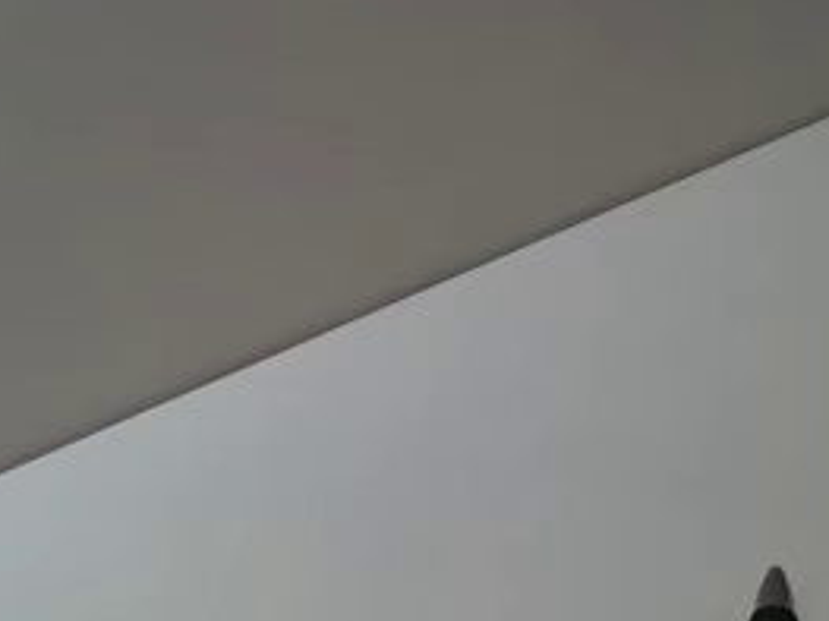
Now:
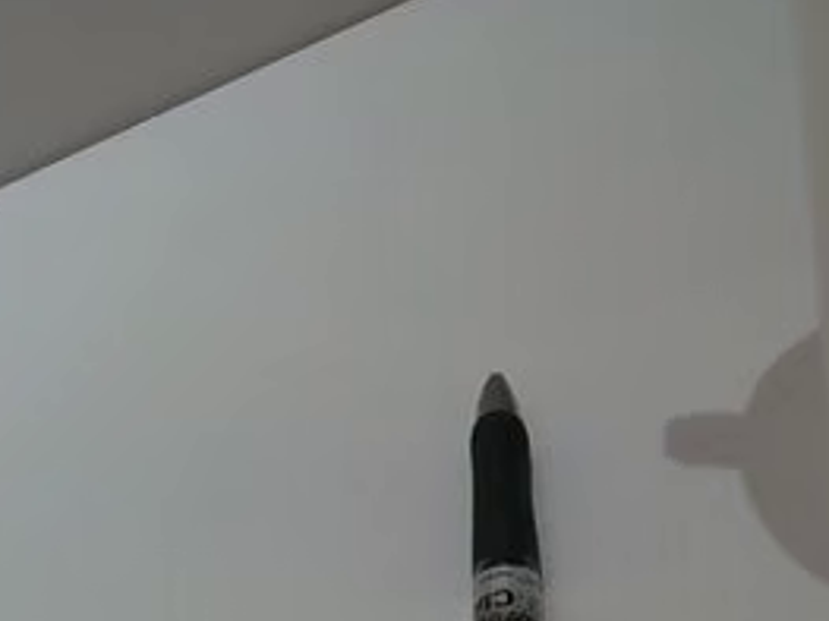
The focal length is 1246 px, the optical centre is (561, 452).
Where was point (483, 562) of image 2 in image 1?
out of view
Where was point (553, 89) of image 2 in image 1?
[812, 287]
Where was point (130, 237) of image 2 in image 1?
[428, 397]
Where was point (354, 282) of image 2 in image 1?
[626, 458]
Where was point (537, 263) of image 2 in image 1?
[793, 455]
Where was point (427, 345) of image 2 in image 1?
[690, 524]
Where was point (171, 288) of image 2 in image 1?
[463, 448]
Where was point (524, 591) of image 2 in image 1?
out of view
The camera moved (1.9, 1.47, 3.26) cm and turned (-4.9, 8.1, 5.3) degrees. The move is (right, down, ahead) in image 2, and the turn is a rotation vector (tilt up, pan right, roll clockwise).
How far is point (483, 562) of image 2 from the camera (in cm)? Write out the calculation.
Match in image 1: out of view, so can't triangulate
Depth ~ 22.8 cm
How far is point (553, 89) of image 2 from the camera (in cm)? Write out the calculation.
Match in image 1: (812, 287)
Lens distortion: small
With the camera's turn undone = (812, 287) rotated by (4.9, -8.1, -5.3) degrees = (614, 166)
Disparity in y = 166 - 89 = 77 px
Pixels from centre = 166 - 452 = -286 px
Depth = (focal length * move down - pixels from centre * move ahead) / disparity = (1246 * 1.47 - (-286) * 3.26) / 77 = (1831.62 - (-932.36)) / 77 = 2763.98 / 77 = 35.9 cm
